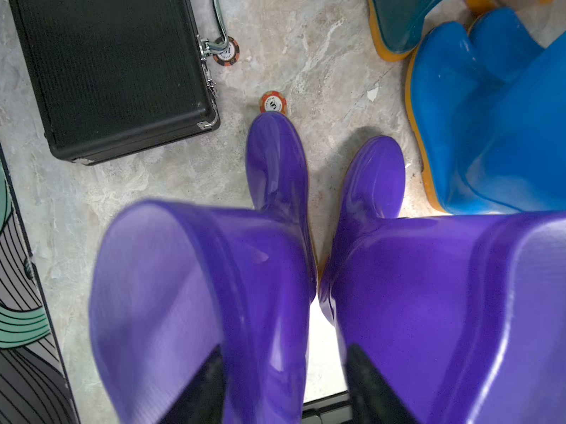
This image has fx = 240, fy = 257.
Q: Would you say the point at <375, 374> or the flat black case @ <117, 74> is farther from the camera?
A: The flat black case @ <117, 74>
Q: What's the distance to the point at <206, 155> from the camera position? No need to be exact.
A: 0.36 m
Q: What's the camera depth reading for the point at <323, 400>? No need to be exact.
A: 0.36 m
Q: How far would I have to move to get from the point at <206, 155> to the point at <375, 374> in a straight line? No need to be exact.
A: 0.34 m
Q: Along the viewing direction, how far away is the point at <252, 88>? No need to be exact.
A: 0.36 m
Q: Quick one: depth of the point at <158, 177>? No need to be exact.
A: 0.36 m
